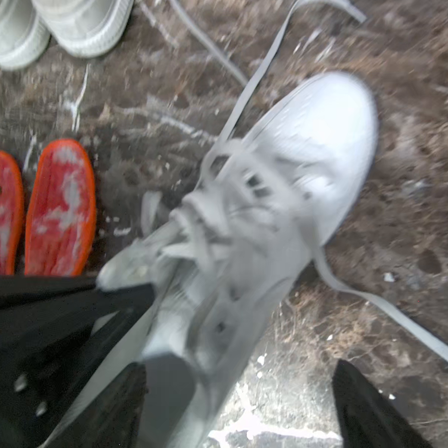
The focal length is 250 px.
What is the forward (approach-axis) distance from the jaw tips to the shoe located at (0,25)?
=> That'd be 9.8 inches.
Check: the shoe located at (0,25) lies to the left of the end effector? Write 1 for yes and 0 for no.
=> 1
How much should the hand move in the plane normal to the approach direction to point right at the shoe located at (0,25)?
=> Shift 9.5 inches left and 5.8 inches up.
